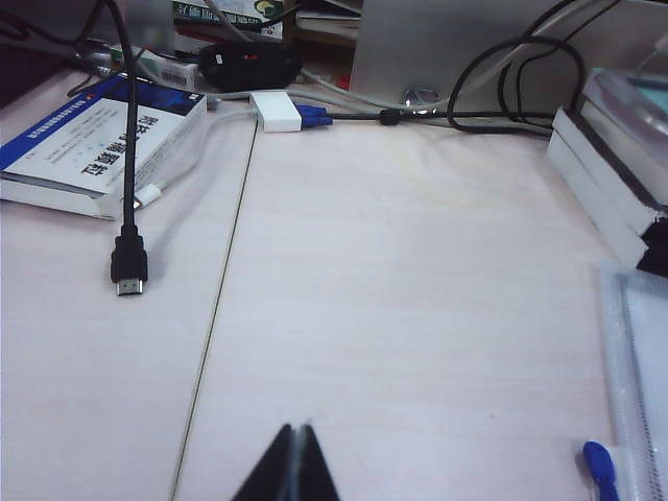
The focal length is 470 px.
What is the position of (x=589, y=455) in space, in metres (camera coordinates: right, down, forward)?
(0.129, 0.107, 0.249)

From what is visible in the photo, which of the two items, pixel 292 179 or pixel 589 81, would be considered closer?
pixel 292 179

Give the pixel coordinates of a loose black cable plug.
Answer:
(127,277)

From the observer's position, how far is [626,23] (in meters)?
0.479

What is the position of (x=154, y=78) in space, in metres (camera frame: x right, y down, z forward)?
(-0.190, -0.175, 0.481)

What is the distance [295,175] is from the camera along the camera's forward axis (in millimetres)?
416

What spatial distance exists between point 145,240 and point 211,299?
7.0 cm

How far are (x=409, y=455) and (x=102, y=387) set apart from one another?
0.156 meters

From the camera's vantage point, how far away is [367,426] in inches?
9.65

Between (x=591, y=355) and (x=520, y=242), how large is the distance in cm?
11.4

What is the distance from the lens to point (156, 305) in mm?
281

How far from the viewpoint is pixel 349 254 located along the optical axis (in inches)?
13.68

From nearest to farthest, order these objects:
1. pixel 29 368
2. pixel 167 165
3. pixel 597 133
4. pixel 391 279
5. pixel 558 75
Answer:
1. pixel 29 368
2. pixel 391 279
3. pixel 167 165
4. pixel 597 133
5. pixel 558 75

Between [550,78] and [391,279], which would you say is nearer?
[391,279]

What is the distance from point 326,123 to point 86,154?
0.234 m

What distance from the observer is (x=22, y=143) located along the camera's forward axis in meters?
0.341

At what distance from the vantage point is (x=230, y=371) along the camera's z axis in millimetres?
255

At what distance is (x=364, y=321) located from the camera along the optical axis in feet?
0.982
